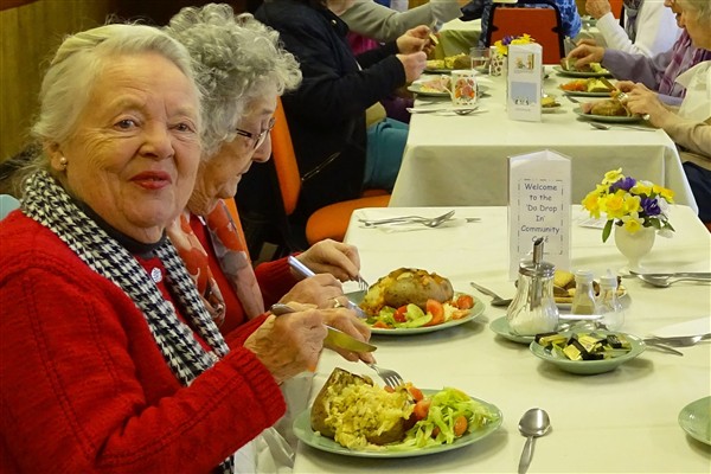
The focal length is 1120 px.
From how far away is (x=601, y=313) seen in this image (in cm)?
179

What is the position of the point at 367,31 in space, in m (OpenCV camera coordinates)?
(0.06, -1.01, 5.52)

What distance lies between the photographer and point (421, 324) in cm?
180

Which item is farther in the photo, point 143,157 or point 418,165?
point 418,165

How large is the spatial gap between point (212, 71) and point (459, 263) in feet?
2.08

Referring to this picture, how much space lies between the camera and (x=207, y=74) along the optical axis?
1924 mm

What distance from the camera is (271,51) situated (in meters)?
2.03

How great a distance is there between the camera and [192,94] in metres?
1.55

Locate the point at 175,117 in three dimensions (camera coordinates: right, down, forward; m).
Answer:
(-0.24, -0.16, 1.51)

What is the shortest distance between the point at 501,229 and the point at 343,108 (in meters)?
1.38

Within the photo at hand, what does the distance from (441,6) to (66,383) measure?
14.9 ft

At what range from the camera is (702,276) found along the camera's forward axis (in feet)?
6.79

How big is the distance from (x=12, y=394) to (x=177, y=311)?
0.40m

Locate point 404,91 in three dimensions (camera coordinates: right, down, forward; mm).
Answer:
(240, -707, 5453)

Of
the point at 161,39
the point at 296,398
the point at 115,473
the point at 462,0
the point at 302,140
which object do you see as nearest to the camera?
the point at 115,473

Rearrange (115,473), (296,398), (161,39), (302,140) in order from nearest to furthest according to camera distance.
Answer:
(115,473), (161,39), (296,398), (302,140)

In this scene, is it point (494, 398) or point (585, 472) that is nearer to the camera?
point (585, 472)

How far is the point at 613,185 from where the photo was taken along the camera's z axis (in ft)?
6.98

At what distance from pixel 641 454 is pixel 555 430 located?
121mm

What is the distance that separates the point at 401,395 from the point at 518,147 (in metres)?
1.80

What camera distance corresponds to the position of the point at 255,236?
3719 mm

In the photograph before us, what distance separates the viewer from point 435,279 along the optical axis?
6.23 feet
